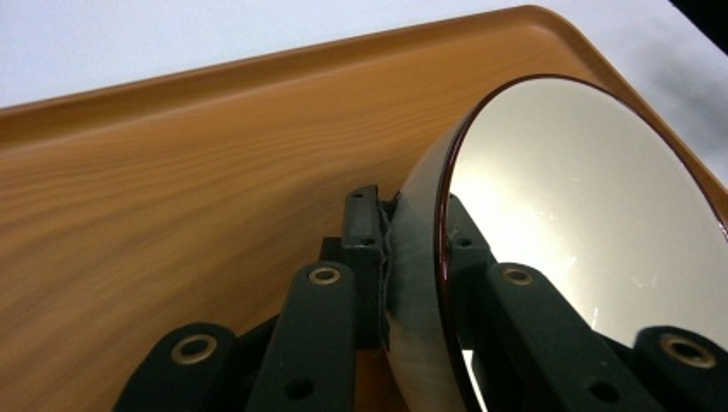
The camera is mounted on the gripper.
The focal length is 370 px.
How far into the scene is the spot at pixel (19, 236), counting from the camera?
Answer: 11.4 centimeters
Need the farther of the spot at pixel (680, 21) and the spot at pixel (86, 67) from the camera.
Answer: The spot at pixel (680, 21)
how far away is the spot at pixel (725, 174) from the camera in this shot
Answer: 26.6 centimeters
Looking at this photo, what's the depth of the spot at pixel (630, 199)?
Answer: 16.1 centimeters
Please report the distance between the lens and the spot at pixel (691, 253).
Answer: 14.5 centimeters
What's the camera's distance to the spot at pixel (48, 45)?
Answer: 14.8 centimeters
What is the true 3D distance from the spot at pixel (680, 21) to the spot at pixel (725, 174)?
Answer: 20.4 centimeters
